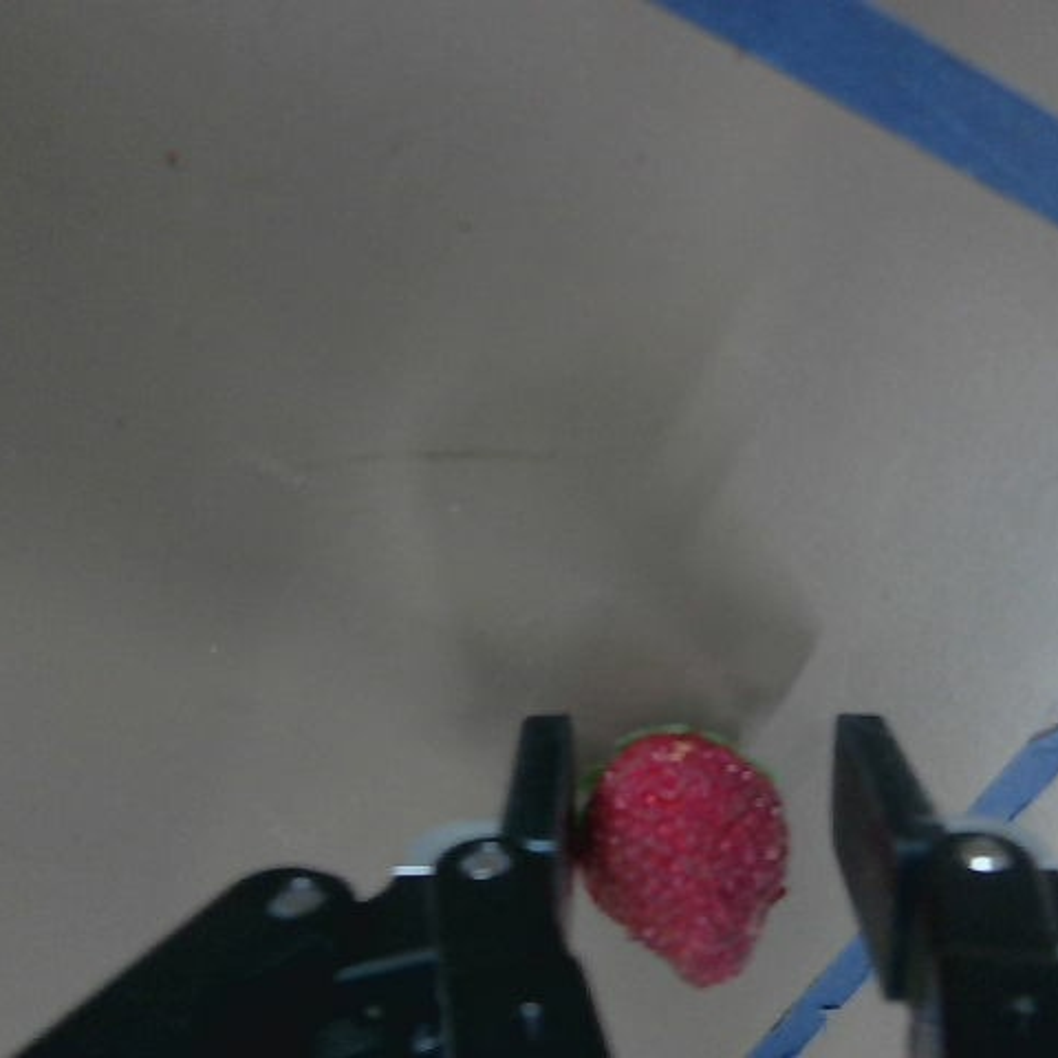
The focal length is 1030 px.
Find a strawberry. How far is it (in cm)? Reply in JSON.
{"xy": [682, 843], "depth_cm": 14.3}
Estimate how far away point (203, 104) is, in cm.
10.7
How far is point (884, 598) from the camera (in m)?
0.15
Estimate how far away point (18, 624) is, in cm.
13.9
